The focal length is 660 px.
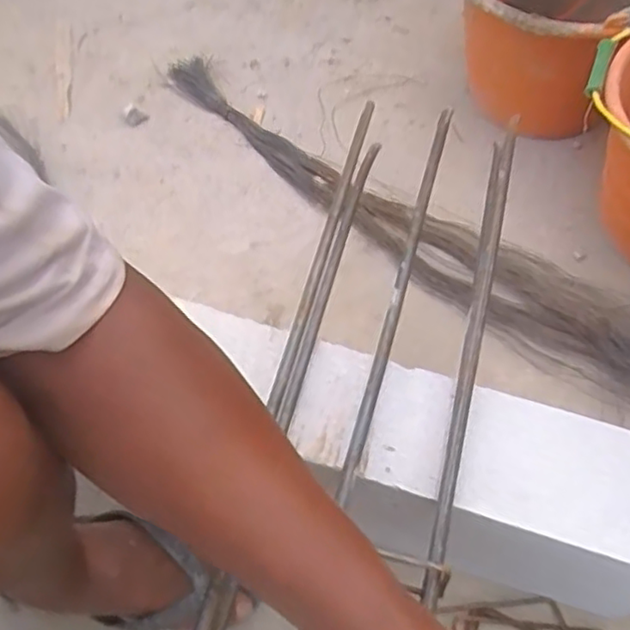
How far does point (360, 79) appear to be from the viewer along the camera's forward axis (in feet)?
3.534

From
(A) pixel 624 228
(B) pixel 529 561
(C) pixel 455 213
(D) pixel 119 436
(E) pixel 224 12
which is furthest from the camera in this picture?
(E) pixel 224 12

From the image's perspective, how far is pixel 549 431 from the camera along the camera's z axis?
1.696 ft

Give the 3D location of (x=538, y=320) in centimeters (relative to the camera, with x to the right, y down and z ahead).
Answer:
(27.8, 0.6, 80.1)

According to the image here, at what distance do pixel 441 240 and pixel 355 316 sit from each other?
0.164 metres

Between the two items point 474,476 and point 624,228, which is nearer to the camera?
point 474,476

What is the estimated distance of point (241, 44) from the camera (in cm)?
118.2

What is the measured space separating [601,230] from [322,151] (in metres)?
0.418

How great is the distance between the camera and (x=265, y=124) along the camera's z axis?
1.053 metres

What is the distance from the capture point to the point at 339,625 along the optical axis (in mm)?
312

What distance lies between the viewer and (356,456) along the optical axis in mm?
448

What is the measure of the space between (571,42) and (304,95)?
1.482 ft

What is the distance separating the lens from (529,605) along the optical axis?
64.2 cm

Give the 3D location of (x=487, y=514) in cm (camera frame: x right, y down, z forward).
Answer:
(12.9, 14.8, 48.7)

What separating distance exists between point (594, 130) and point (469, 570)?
698mm

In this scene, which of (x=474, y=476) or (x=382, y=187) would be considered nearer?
(x=474, y=476)

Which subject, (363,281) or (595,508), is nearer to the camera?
(595,508)

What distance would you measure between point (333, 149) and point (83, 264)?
0.745 meters

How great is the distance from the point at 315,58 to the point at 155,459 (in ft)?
3.203

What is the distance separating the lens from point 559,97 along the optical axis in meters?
0.880

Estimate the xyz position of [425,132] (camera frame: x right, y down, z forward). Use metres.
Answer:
(0.176, -0.288, 1.018)

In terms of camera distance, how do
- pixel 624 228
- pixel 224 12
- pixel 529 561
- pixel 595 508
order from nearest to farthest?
pixel 595 508 → pixel 529 561 → pixel 624 228 → pixel 224 12

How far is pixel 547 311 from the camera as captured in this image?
0.804 meters
